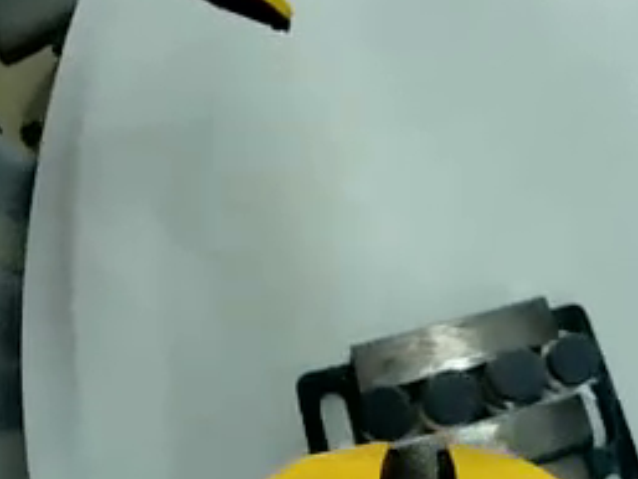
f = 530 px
The camera sees the vise seen at (579, 400) at a depth of 17.2 cm.
The camera sees the spot at pixel (85, 110) at a depth of 34.1 cm.
The camera sees the stopper tops seen at (458, 403) at a depth of 16.5 cm.
The camera sees the spot at pixel (247, 445) at a depth of 22.9 cm.
The camera sees the spot at pixel (356, 60) at a depth of 31.9 cm.
The camera sees the spot at pixel (346, 395) at a depth of 22.7 cm.
The distance from the camera to the spot at pixel (45, 88) comes out to 155.2 cm.
